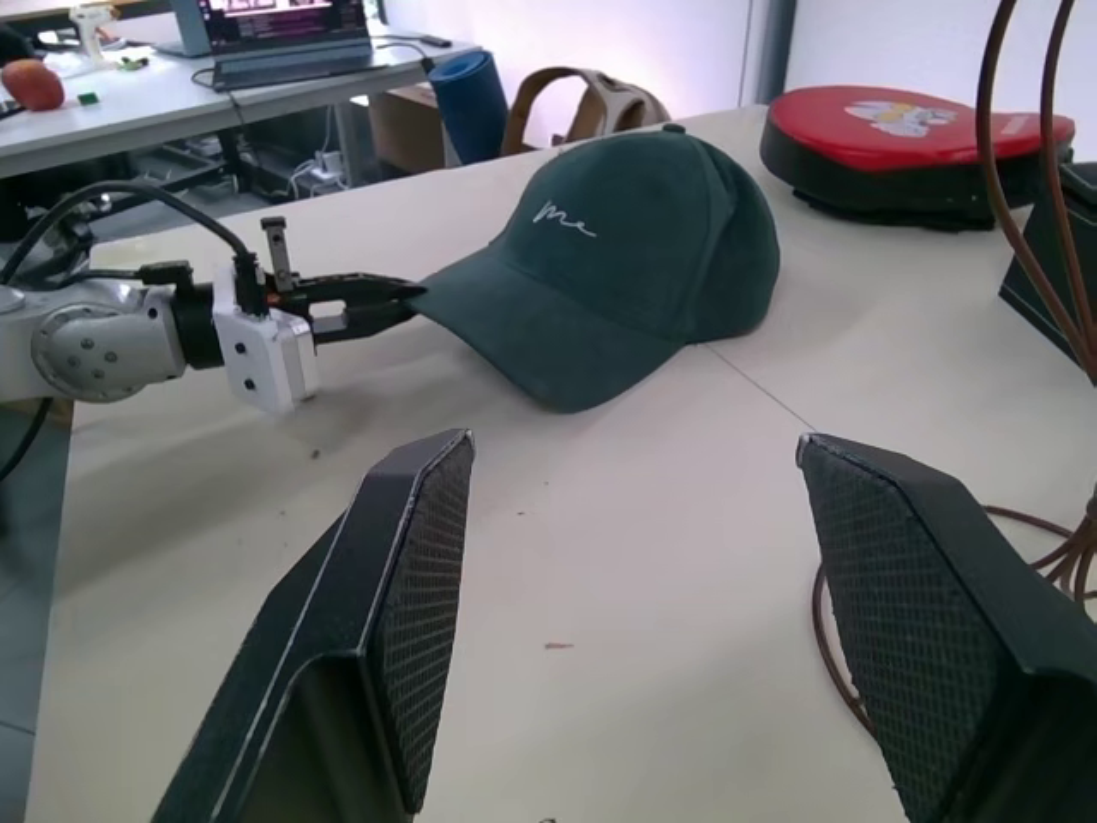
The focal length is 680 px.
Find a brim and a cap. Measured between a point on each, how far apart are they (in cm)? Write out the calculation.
Brim: pixel (557, 350), depth ≈ 43.0 cm
Cap: pixel (635, 252), depth ≈ 44.7 cm
Offset across the image ≈ 8.3 cm
Depth offset = 44.7 − 43.0 = 1.7 cm
Total distance = √(offset across the image² + depth offset²) = √(8.3² + 1.7²) = 8.5 cm
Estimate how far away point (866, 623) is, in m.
0.081
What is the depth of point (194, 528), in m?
0.362
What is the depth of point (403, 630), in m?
0.067
